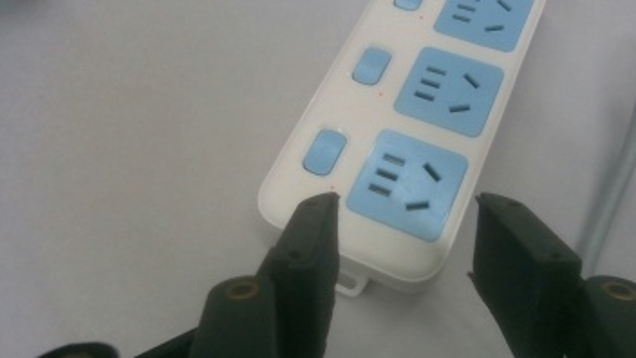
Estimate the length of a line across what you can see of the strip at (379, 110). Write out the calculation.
Real span ≈ 6.9 cm
Endpoints: (318, 86), (487, 152)
Span in pixels = √((487 − 318)² + (152 − 86)²) = 181 px
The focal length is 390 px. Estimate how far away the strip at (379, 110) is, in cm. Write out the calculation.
Distance = focal length × real span / span in pixels = 390 × 6.9 / 181 = 14.9 cm
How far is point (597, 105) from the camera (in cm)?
17.7
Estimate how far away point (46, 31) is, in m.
0.215
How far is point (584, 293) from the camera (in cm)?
6.8
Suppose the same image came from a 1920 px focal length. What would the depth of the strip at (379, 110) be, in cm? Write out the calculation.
Distance = focal length × real span / span in pixels = 1920 × 6.9 / 181 = 73.2 cm
